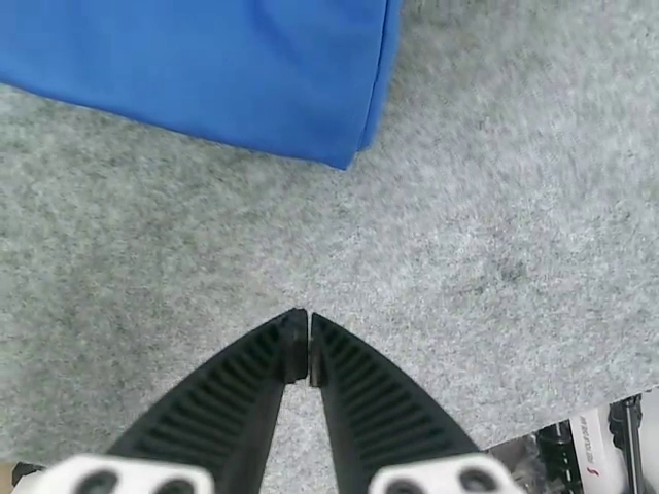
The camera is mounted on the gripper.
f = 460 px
### The blue shirt located at (206, 62) to the point at (157, 438), how far?
13.8 cm.

### distance the point at (326, 454) and the point at (410, 413)
18.2 cm.

### Tell me if the blue shirt located at (206, 62) is beyond 10 cm from the camera. Yes or no?
Yes.

### How far back from the lens is the point at (567, 129)?
22.6 cm.

### Can you estimate how far the point at (567, 129) is from the point at (231, 409)?
20.8 cm.

